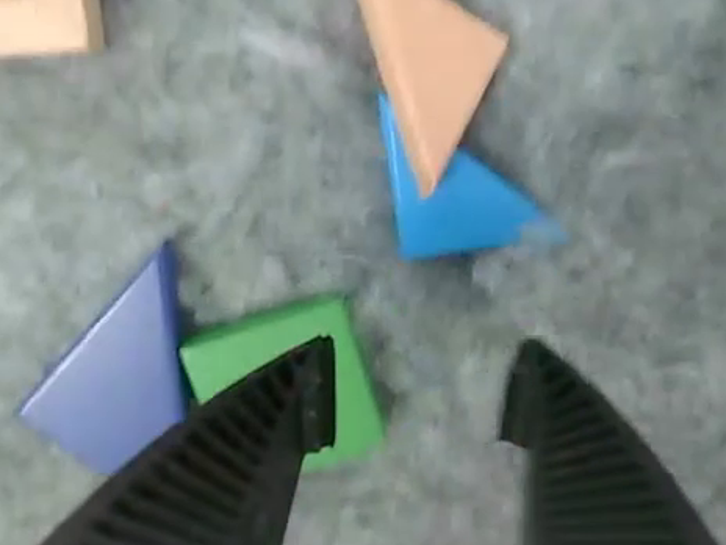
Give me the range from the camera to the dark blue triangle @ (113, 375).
0.152 m

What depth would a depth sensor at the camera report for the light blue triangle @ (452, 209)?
0.141 m

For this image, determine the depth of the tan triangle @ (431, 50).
0.133 m

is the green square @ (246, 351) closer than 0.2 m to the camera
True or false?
true

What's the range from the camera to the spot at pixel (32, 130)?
0.143 m

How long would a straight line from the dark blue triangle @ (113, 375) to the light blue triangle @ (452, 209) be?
0.079 m

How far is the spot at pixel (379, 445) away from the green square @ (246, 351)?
0.041 m

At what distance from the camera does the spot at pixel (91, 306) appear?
0.154 m

